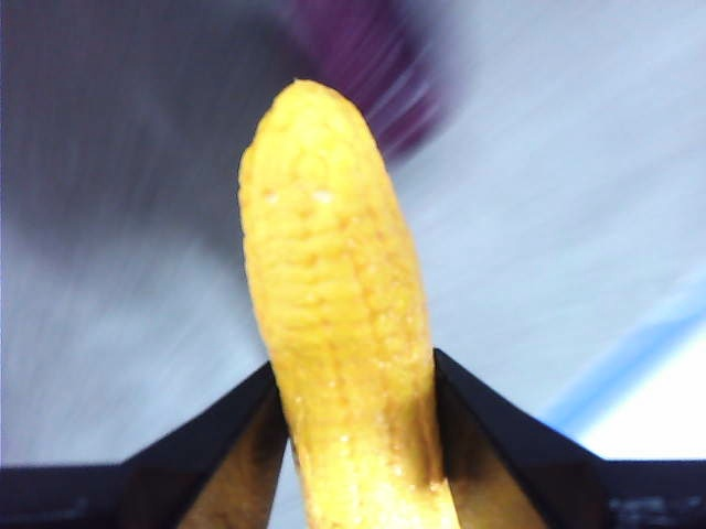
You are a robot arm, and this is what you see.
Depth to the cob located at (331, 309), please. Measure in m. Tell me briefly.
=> The cob located at (331, 309) has a depth from the camera of 0.093 meters.
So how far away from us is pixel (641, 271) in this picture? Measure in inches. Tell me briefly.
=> From the lens, pixel (641, 271) is about 8.4 inches away.
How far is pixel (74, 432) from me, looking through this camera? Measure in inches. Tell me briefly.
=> The range from the camera to pixel (74, 432) is 6.8 inches.
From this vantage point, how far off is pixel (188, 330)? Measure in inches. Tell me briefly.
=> In this image, the depth of pixel (188, 330) is roughly 6.9 inches.
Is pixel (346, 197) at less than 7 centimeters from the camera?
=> No.
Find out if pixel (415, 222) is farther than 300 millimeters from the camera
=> No.
